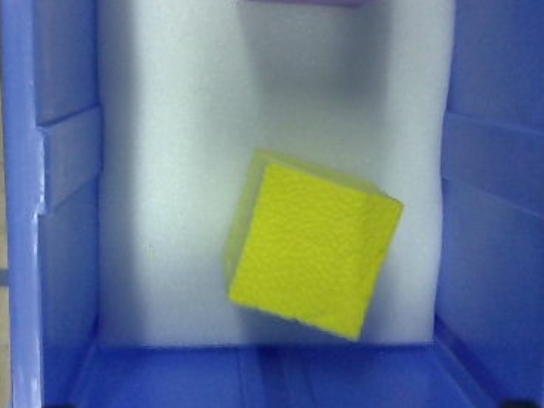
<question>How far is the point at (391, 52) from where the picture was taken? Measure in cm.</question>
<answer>34 centimeters from the camera.</answer>
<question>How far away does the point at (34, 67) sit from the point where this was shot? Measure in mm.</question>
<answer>About 227 millimeters from the camera.</answer>
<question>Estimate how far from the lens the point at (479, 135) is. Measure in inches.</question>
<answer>Roughly 12 inches.</answer>
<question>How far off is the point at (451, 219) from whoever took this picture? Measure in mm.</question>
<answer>Depth: 343 millimeters.</answer>
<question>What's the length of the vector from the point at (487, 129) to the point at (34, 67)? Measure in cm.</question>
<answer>Just about 19 centimeters.</answer>
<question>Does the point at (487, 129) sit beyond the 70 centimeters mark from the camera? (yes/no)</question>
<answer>no</answer>
